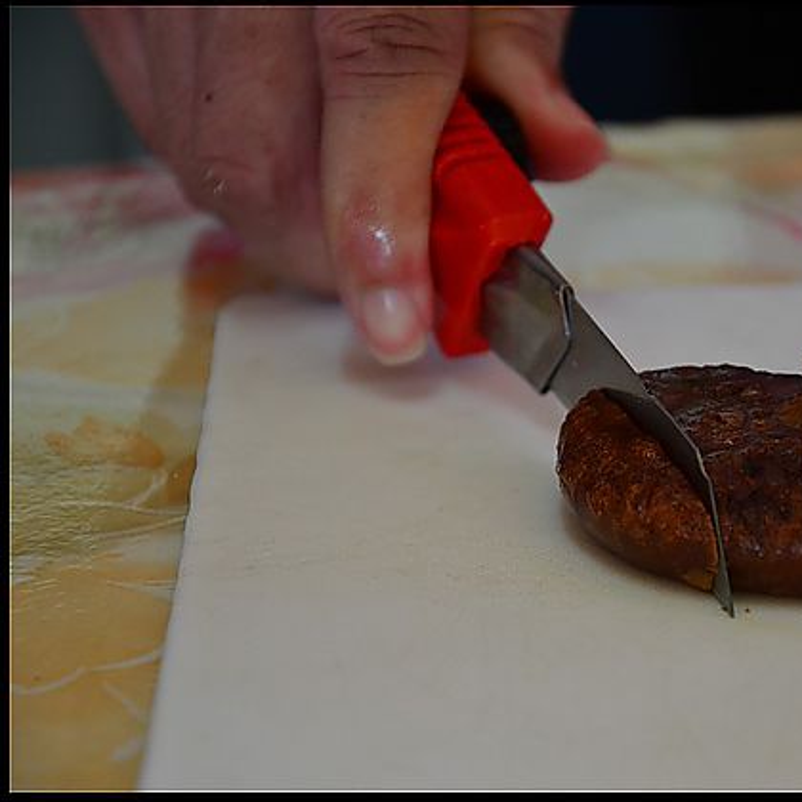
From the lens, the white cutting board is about 30.7 centimetres away.
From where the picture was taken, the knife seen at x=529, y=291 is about 36.5 centimetres away.
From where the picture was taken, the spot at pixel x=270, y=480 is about 34.3 centimetres away.
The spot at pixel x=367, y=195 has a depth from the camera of 37.3 centimetres.
